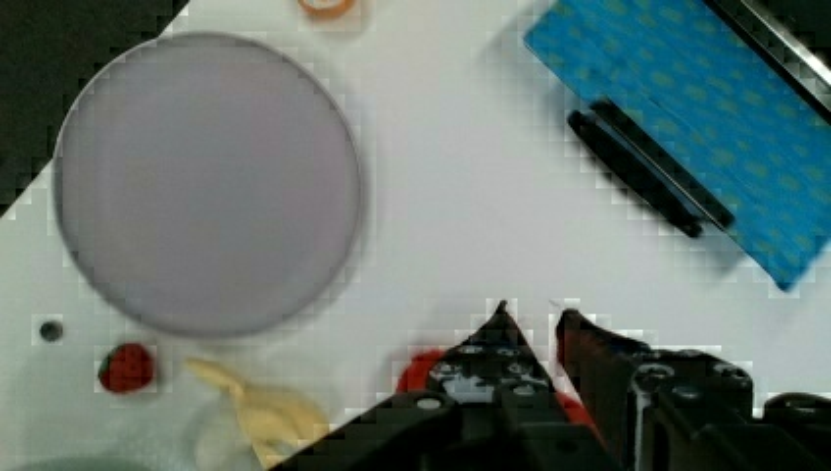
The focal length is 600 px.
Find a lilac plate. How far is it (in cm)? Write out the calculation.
Location: (206, 181)
Opposite edges: (97, 75), (318, 297)
Size in pixels = √((318 - 97)² + (297 - 75)²) = 313 px
True size ≈ 24.6 cm
Distance = focal length × true size / size in pixels = 600 × 24.6 / 313 = 47.2 cm
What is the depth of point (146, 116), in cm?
47.7
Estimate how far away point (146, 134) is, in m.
0.477
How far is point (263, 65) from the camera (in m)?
0.481
